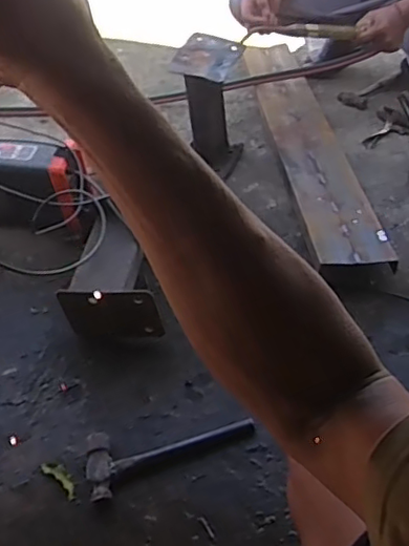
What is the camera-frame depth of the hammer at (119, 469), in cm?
95.6
